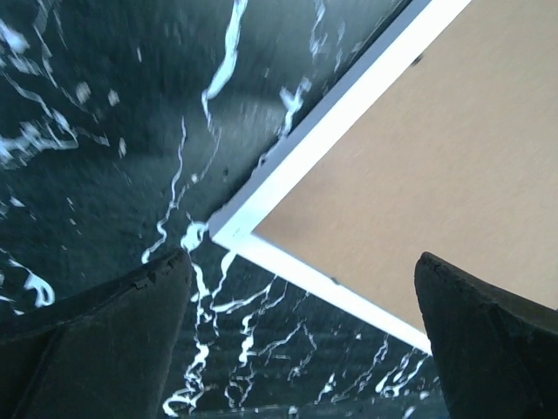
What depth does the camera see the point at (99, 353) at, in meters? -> 0.088 m.
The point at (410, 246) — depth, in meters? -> 0.260 m.
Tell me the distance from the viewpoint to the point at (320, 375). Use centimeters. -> 33.8 cm.
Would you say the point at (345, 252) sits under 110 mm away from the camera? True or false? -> False.
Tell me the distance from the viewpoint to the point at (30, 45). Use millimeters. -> 155 mm.
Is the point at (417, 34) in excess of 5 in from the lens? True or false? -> True.
